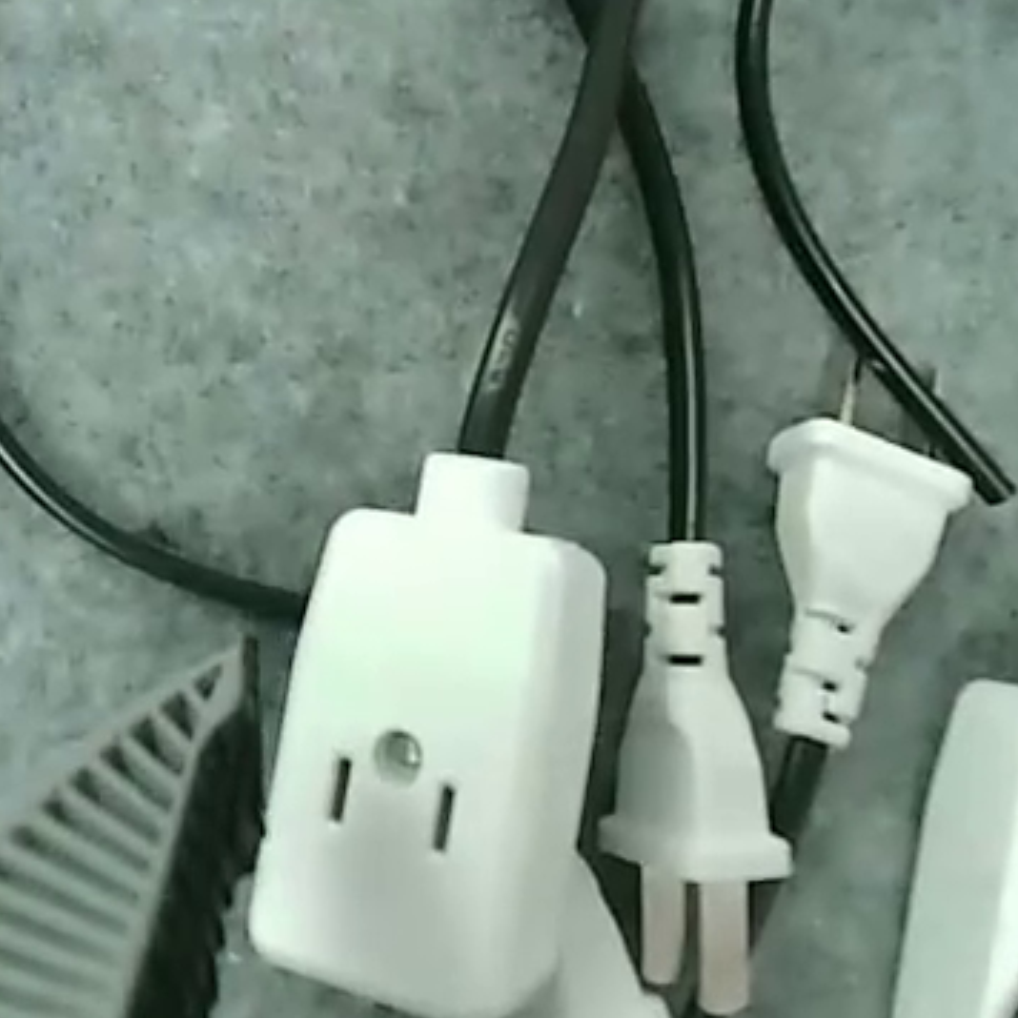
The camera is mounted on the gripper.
1 cm of clearance, enough for the white outlet block? no
What is the real-world size of the white outlet block at its longest? In centimeters, please. Tell me briefly. The true length of the white outlet block, not its pixel size, is 5.1 cm.
